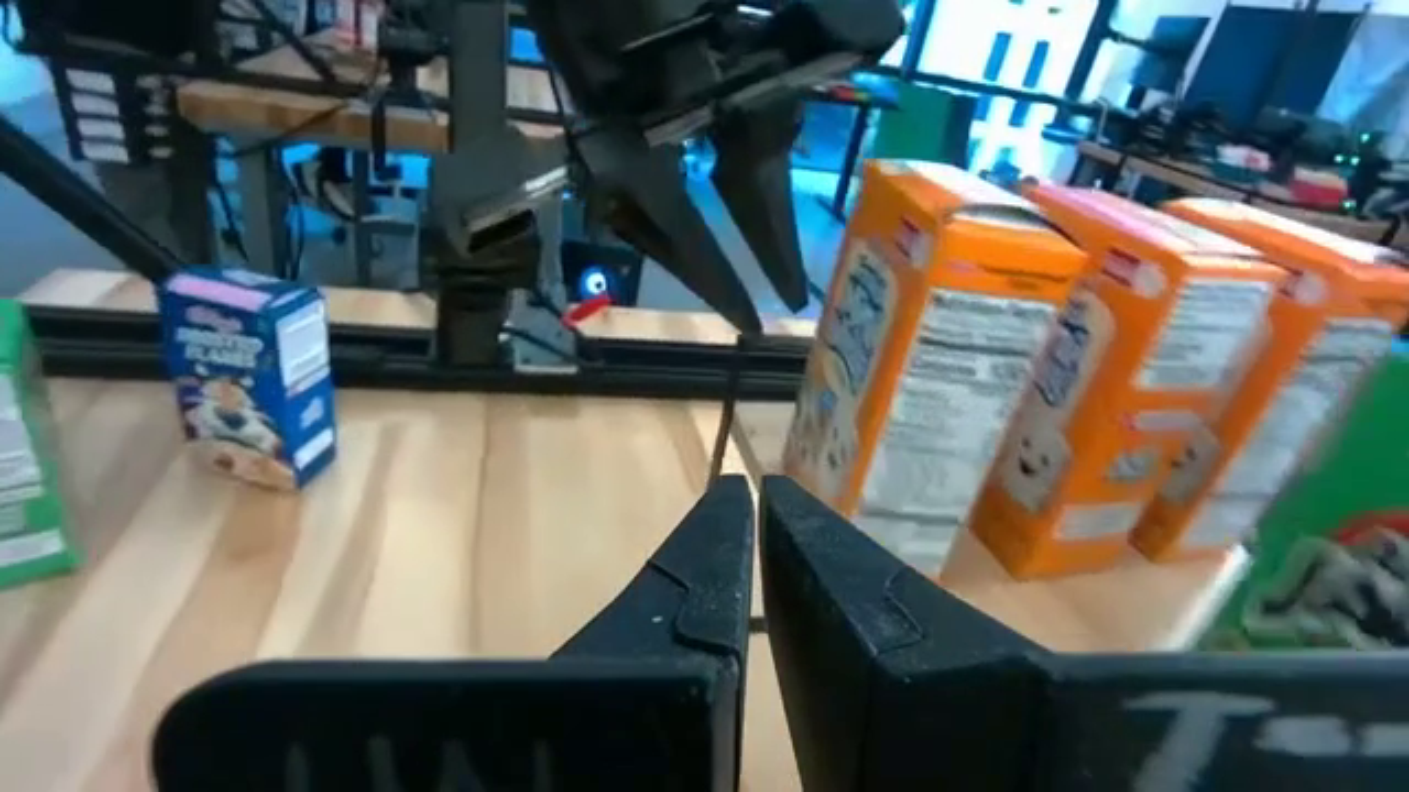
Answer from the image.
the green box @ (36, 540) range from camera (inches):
13.5
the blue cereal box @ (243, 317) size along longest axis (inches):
5.0
